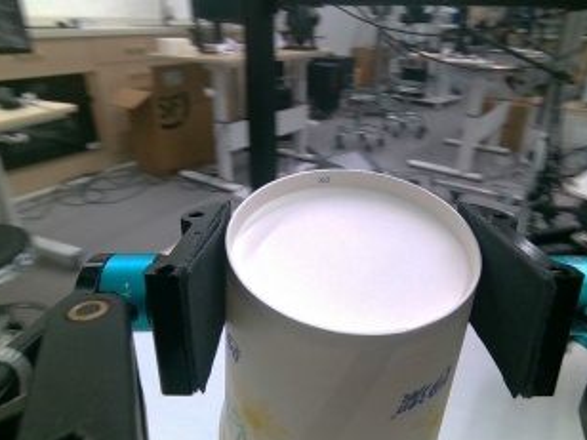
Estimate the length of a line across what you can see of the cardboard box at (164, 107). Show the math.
True size ≈ 61.9 cm
Edge pixels: (154, 67), (181, 169)
Size in pixels = √((181 - 154)² + (169 - 67)²) = 106 px
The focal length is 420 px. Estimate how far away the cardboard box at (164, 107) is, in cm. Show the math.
Depth = focal length · true size / size in pixels = 420 · 61.9 / 106 = 245.3 cm
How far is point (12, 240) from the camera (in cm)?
103.0
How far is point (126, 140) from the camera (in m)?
2.792
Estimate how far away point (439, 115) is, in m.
4.388
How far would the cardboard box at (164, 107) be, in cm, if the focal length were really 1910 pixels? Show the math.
Depth = focal length · true size / size in pixels = 1910 · 61.9 / 106 = 1115.4 cm
